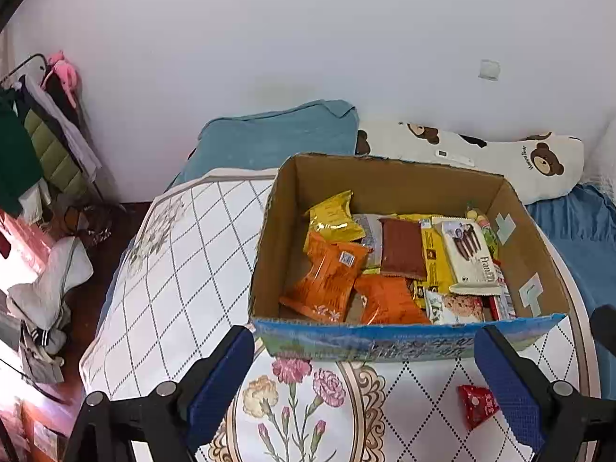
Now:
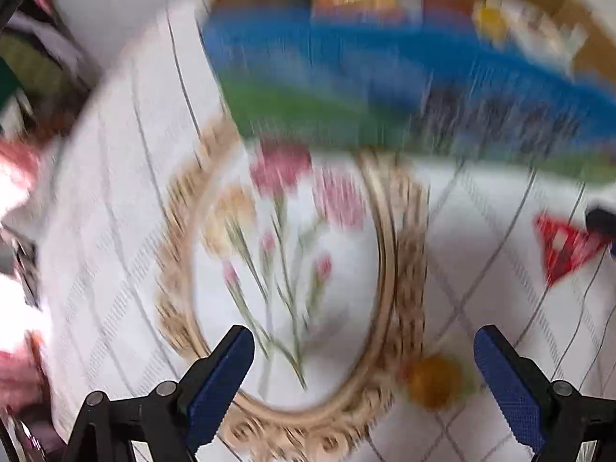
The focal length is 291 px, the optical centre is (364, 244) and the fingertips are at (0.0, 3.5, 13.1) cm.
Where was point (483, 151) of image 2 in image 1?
[417, 358]
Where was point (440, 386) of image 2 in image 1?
out of view
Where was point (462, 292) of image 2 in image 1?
[409, 436]
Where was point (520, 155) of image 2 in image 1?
[443, 355]
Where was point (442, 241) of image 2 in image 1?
[395, 407]
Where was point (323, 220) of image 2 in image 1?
[319, 400]
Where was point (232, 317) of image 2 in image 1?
[262, 451]
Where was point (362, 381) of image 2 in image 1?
out of view
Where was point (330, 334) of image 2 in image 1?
out of view
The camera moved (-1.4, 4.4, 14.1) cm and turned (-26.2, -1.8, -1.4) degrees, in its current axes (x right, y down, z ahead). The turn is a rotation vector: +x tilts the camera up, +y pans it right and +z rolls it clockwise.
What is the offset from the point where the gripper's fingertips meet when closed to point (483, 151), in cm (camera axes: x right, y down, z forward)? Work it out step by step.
Same point in image 1: (417, 358)
Lens distortion: too large to triangulate
Depth by eye ≈ 17.9 cm
Right of the camera ≈ 8.1 cm
Down from the camera ≈ -6.3 cm
Offset = (right, down, depth) - fingertips = (8.1, -6.3, 17.9) - (0.0, 3.5, 13.1) = (8.1, -9.8, 4.8) cm
If I closed now, would that point be between the fingertips? no
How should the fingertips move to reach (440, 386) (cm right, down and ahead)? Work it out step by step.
Same point in image 1: out of view, so can't triangulate
Depth by eye ≈ 18.8 cm
Right of the camera ≈ 5.5 cm
Down from the camera ≈ 10.4 cm
Offset = (right, down, depth) - fingertips = (5.5, 10.4, 18.8) - (0.0, 3.5, 13.1) = (5.5, 6.9, 5.7) cm
If I closed now, would that point be between the fingertips? no
